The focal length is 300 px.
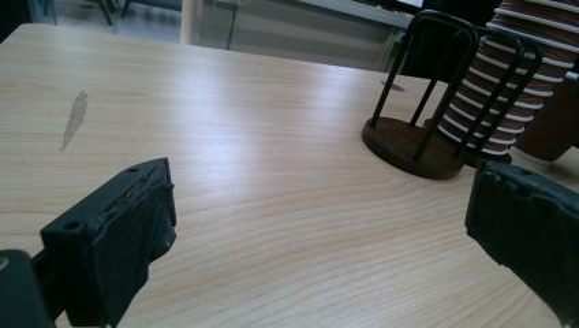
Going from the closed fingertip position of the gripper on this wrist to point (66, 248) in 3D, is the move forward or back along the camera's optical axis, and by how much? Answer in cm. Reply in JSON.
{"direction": "back", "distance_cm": 6.1}

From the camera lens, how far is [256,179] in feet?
0.700

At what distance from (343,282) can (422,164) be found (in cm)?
16.4

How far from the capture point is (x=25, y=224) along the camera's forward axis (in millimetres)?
140

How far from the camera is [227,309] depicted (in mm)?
130

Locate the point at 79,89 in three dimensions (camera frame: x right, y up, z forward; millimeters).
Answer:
(-184, 66, 258)

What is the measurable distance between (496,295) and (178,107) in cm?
28.0

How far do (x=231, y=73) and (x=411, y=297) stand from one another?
33.1 cm

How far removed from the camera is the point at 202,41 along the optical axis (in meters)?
1.457

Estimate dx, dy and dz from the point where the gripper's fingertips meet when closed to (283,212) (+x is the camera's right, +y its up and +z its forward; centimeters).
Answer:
(-1.4, -2.4, 7.8)

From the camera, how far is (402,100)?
0.491 m

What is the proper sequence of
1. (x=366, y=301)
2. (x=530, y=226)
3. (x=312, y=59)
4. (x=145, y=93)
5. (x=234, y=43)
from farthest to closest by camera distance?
(x=312, y=59), (x=234, y=43), (x=145, y=93), (x=366, y=301), (x=530, y=226)

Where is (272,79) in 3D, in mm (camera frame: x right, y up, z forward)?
(-24, 116, 410)

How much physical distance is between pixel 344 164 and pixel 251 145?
83 millimetres

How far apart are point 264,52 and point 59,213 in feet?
5.231

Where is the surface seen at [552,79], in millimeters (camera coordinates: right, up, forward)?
(251, 81, 281)

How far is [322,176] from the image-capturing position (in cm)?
23.8

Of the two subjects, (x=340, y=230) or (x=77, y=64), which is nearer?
(x=340, y=230)

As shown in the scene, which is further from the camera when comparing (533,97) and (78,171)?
(533,97)

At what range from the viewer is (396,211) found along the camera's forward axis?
223 mm

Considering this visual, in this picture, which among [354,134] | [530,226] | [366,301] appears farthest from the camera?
[354,134]

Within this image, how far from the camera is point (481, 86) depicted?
0.307 metres

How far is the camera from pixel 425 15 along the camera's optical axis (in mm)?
249

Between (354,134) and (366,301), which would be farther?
(354,134)

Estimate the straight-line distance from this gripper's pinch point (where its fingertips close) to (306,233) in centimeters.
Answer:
7.6

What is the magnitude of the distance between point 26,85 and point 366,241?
0.965 ft

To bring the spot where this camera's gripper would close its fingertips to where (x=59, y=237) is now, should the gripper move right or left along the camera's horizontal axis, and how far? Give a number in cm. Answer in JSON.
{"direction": "left", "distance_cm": 5.1}
